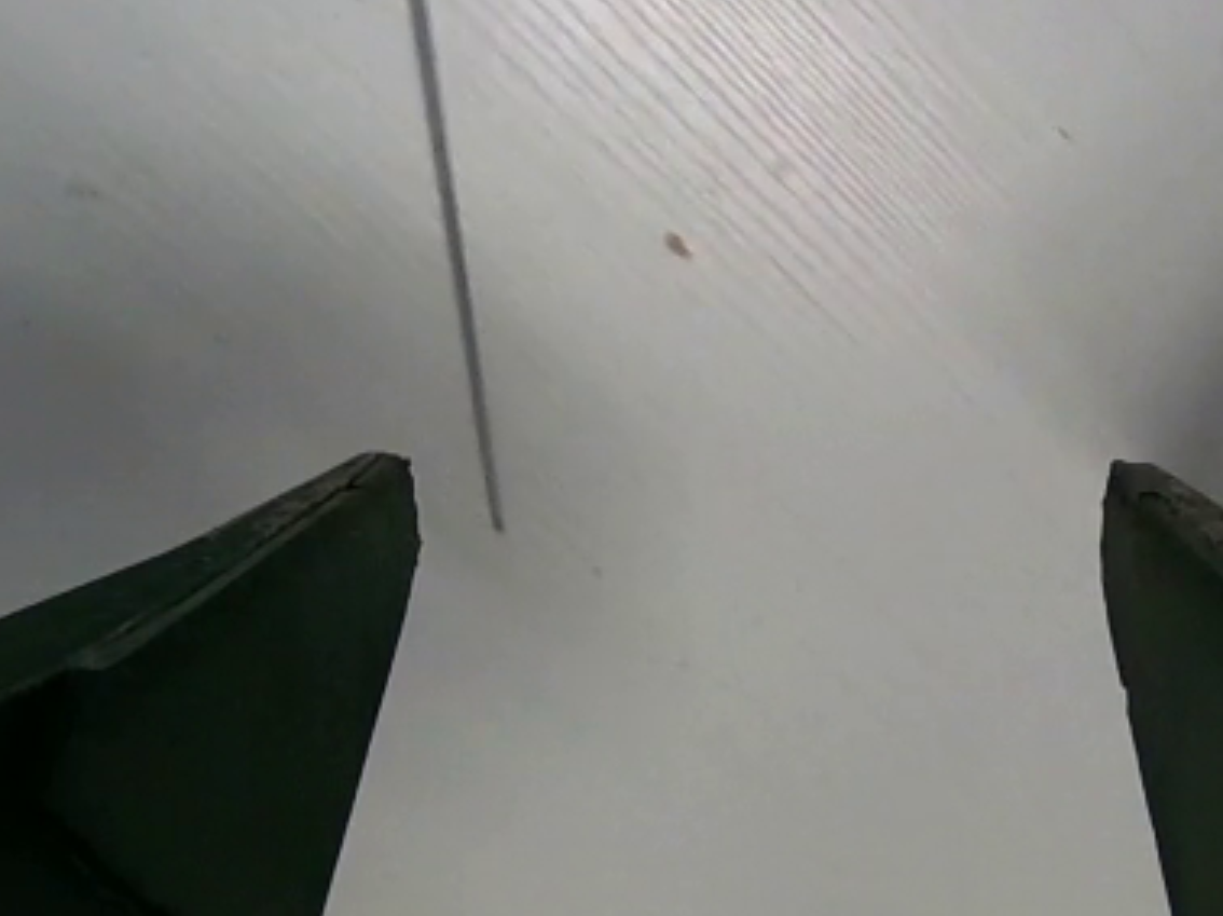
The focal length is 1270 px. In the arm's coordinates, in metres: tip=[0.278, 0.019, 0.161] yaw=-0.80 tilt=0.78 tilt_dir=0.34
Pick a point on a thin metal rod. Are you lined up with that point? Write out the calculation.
Thin metal rod: at (425, 43)
Where the gripper would land if lowered straight down: (529, 307)
Gap right in the picture ≈ -0.019 m
Gap up in the picture ≈ 0.057 m
Picture right, in the arm's axes = (cos(yaw), sin(yaw)) = (cos(-0.80), sin(-0.80)) = (0.697, -0.717)
Picture up, in the arm's axes = (-sin(yaw), cos(yaw)) = (0.717, 0.697)
Move = gap right × picture right + gap up × picture up = -0.019 × (0.697, -0.717) + 0.057 × (0.717, 0.697) = (0.028, 0.053) m
New position = tip + move = (0.278, 0.019) + (0.028, 0.053) = (0.306, 0.072) m
Length of the move = √(0.028² + 0.053²) = 0.060 m
Lined up (within 0.02 m)? 0.060 ≥ 0.02, so no
